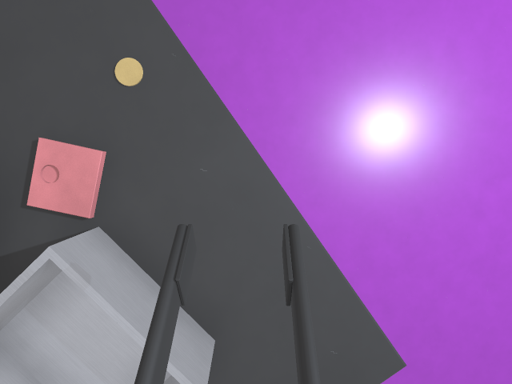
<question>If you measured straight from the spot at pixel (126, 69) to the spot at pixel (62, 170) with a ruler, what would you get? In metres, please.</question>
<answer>0.11 m</answer>
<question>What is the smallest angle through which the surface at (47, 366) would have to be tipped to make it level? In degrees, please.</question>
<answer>0°</answer>
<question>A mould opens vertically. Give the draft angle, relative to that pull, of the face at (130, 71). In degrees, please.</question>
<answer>90°</answer>
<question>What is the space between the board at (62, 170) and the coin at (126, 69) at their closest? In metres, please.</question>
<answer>0.06 m</answer>
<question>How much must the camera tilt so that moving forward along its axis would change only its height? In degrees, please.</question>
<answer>4°</answer>
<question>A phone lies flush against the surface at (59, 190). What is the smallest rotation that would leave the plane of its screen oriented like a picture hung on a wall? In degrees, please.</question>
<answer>90°</answer>
